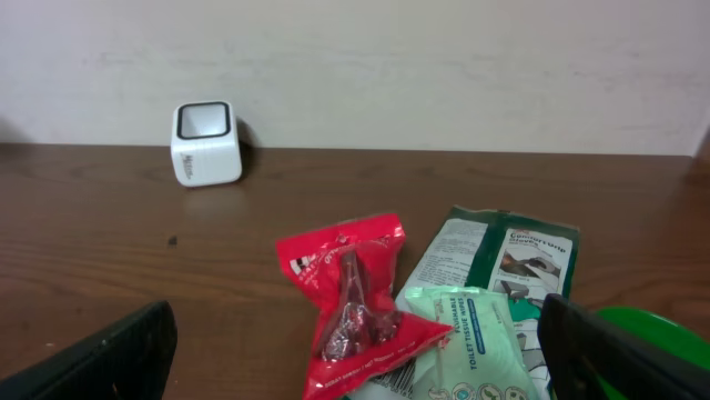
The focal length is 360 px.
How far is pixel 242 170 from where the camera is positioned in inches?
21.51

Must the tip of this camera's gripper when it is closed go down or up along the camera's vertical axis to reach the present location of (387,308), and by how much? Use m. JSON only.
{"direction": "down", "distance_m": 0.046}

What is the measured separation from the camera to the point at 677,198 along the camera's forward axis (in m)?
0.48

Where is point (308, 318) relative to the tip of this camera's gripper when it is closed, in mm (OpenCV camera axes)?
(-36, 67, 211)

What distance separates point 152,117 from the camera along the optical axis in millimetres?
603

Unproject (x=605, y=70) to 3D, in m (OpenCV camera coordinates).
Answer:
(0.375, -0.189, 0.528)

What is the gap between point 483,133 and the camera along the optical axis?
0.59m

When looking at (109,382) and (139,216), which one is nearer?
(109,382)

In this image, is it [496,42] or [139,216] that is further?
[496,42]

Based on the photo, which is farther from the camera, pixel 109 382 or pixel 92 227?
pixel 92 227

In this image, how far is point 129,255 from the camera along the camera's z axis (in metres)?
0.38

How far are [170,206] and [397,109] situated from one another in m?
0.36

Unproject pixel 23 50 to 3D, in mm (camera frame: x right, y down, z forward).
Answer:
(-513, -231, 559)

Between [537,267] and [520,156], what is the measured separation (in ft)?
1.05

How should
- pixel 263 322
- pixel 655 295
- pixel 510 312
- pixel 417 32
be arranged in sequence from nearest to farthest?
pixel 510 312 → pixel 263 322 → pixel 655 295 → pixel 417 32

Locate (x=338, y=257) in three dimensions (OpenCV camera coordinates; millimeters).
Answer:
(-10, 44, 272)

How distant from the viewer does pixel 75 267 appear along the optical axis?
0.36 m

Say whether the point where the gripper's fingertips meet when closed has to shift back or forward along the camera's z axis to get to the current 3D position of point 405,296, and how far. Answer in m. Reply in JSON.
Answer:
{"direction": "forward", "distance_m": 0.201}

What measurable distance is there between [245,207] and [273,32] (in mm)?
261

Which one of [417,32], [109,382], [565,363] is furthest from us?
[417,32]

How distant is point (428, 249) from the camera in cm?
37.0

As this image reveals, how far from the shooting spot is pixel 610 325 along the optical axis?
0.246 feet

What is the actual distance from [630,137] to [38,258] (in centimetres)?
82.5

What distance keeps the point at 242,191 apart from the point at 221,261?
146 millimetres

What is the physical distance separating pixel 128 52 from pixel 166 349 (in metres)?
0.61

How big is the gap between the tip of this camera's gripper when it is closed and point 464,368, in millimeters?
163

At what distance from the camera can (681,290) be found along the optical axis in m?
0.33
